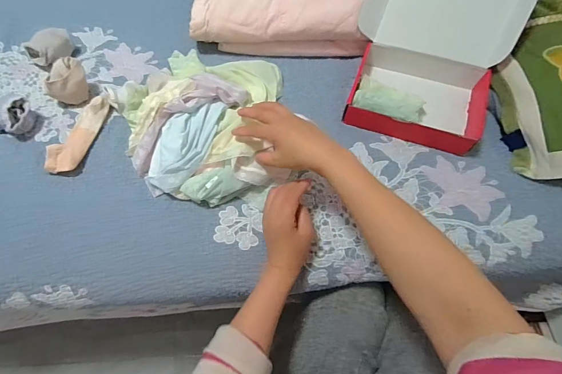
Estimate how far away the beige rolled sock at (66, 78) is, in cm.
55.8
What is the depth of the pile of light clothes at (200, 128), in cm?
53.1
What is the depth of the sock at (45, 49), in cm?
60.1
